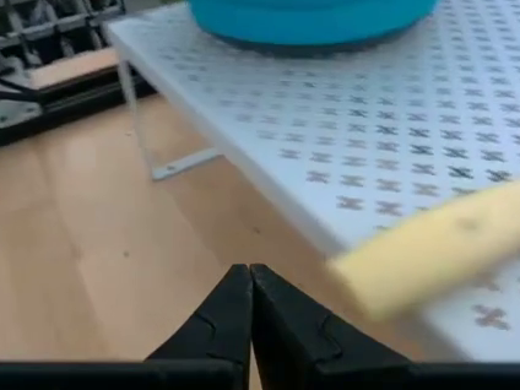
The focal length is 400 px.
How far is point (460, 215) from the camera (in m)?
0.10
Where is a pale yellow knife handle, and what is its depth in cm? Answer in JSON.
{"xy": [422, 258], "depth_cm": 9.6}
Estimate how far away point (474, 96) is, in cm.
16.3
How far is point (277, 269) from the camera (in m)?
0.28
